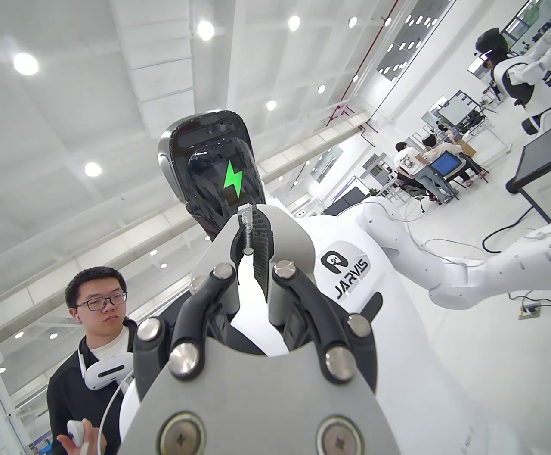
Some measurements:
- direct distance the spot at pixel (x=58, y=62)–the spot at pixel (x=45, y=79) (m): 0.28
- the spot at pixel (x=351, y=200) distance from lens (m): 3.91
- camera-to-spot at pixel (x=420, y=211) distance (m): 3.61
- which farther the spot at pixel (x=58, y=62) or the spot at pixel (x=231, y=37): spot at pixel (x=231, y=37)
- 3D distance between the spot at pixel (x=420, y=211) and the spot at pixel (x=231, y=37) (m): 4.45
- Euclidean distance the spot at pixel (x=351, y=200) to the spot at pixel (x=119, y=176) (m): 4.51
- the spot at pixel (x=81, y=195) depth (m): 3.73
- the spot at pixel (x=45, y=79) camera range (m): 2.44
